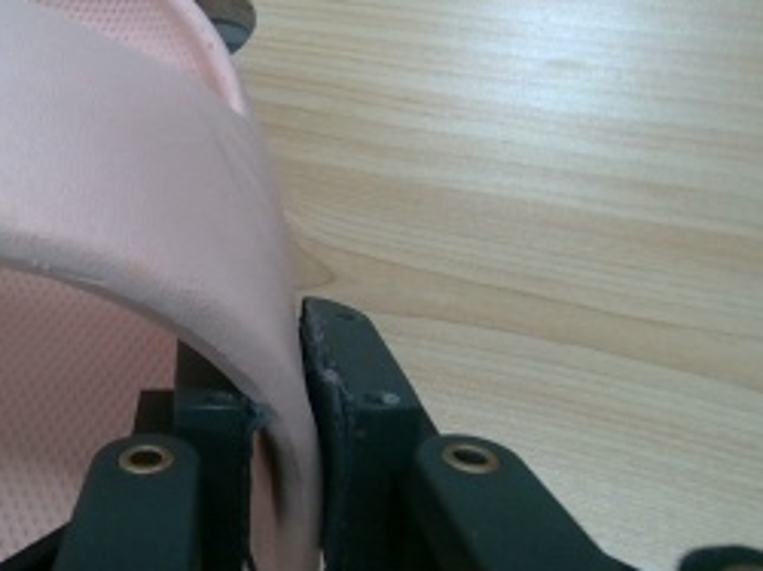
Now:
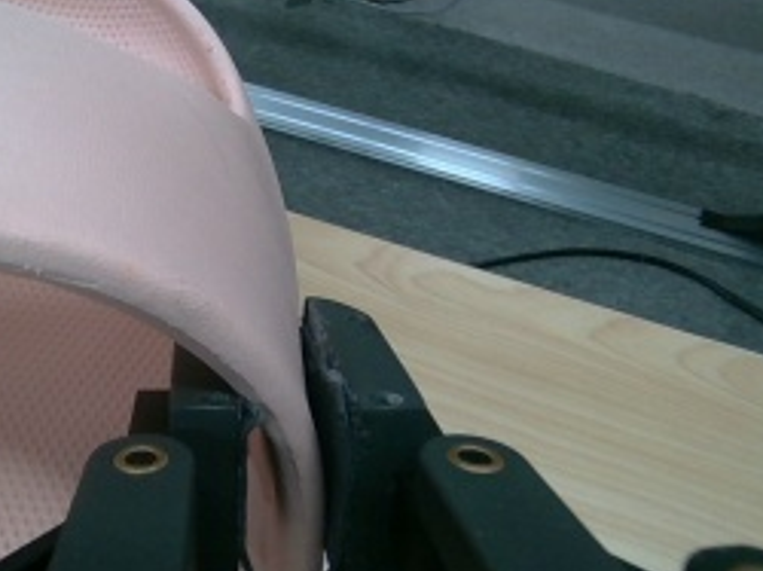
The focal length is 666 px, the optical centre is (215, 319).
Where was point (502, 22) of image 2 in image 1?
out of view
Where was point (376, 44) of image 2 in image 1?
out of view
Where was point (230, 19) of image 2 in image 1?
out of view
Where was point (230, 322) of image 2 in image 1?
moved
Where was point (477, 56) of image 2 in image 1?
out of view
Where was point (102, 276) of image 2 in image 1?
moved
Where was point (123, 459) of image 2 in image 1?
on the gripper
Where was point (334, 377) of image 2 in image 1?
on the gripper
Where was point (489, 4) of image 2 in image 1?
out of view
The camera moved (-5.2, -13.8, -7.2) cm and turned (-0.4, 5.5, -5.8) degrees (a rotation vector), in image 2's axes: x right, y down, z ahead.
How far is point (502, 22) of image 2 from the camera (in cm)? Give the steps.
Match in image 1: out of view, so can't triangulate
Depth by eye: about 137.1 cm
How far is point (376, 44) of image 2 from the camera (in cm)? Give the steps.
Match in image 1: out of view, so can't triangulate
Depth by eye: about 134.9 cm
